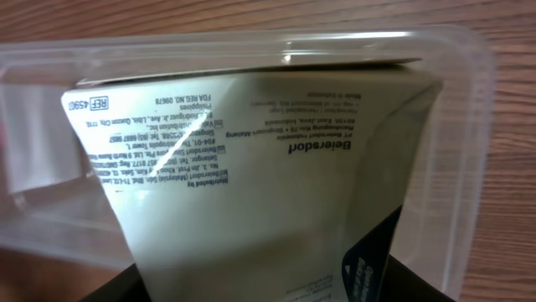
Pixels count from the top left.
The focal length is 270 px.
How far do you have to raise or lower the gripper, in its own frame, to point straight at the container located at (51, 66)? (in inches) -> up by 1.4 inches
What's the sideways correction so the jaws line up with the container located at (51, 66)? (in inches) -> left by 8.6 inches
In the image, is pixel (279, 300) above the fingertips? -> no
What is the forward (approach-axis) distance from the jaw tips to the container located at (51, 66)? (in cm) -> around 20.8 centimeters
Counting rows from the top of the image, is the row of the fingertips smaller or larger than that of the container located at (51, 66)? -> larger
